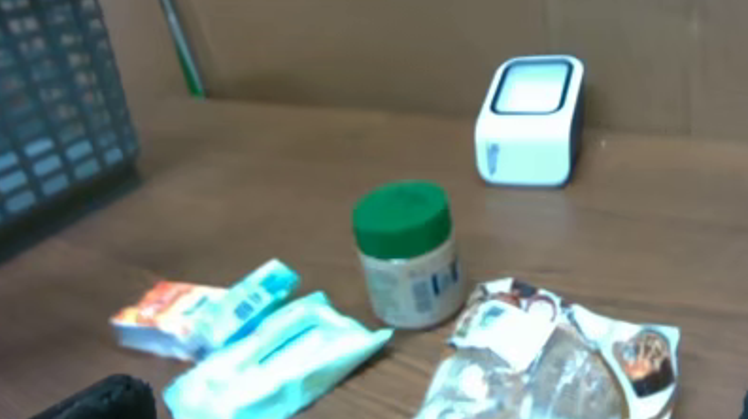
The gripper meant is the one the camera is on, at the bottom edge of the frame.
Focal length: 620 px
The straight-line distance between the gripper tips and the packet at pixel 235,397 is 30.6 centimetres.
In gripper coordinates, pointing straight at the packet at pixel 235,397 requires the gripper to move down.
